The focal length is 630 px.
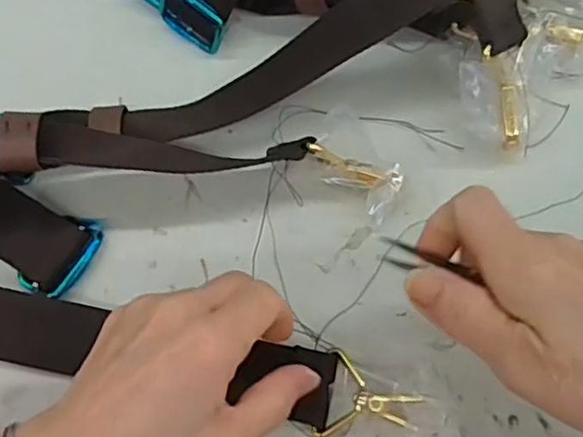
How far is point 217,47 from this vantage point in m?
0.38

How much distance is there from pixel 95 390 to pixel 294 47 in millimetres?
203

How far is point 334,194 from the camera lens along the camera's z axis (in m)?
0.35

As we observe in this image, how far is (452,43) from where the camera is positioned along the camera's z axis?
374 mm

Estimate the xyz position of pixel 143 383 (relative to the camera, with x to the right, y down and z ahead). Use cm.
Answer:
(-5.5, 6.1, 23.8)

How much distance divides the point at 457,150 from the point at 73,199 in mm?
219

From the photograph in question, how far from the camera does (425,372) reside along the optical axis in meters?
0.32

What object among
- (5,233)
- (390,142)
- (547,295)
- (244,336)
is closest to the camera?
(547,295)

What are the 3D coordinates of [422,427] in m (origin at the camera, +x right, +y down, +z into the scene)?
(0.059, 0.094, 0.289)

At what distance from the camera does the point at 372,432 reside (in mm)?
315

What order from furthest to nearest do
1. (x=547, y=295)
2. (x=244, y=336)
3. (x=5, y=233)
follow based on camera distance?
(x=5, y=233), (x=244, y=336), (x=547, y=295)

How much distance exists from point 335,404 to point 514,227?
0.13 m

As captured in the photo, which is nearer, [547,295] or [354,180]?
[547,295]

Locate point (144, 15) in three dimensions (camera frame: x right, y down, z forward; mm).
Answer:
(-93, -130, 399)

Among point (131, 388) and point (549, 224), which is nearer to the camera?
point (131, 388)

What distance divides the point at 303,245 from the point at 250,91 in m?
0.09

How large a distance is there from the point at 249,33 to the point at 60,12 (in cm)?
12.4

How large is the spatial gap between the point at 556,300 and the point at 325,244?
5.82 inches

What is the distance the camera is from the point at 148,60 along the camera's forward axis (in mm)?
391

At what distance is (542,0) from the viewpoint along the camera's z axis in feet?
1.22

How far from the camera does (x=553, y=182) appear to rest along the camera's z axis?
0.35 m

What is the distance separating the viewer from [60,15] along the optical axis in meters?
0.40

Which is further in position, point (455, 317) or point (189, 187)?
point (189, 187)
